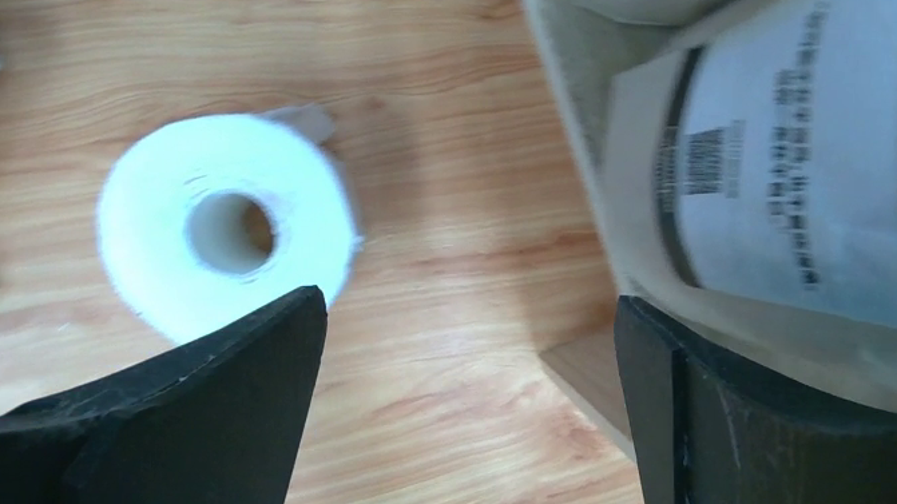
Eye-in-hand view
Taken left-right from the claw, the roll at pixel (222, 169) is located 115 mm to the left.
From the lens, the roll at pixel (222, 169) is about 258 mm away.
